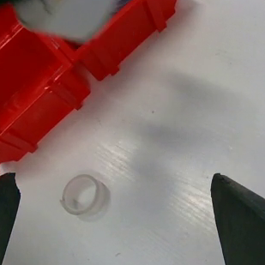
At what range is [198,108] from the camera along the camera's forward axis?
41.4 centimetres

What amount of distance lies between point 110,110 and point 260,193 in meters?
0.215

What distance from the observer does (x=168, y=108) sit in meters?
0.428

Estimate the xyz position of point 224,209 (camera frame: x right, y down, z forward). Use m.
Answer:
(0.035, 0.029, 0.128)

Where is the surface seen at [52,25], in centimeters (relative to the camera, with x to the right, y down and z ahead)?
(-6.6, -8.8, 27.8)

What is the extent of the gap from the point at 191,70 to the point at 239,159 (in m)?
0.131

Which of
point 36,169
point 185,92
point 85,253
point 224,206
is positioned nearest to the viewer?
point 224,206

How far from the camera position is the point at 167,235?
0.375 metres

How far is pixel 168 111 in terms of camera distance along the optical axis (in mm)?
427

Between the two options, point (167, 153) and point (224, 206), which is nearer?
point (224, 206)

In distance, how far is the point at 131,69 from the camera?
18.39 inches

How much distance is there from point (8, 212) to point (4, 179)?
1.4cm

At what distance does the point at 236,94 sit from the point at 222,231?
0.300 meters

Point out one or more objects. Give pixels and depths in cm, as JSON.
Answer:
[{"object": "tray", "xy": [9, 64], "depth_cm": 47.8}]

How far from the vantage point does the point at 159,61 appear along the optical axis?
1.501 feet

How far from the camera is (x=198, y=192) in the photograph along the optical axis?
380 mm

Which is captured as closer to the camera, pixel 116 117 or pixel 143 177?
pixel 143 177

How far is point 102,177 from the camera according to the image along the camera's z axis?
1.398 ft
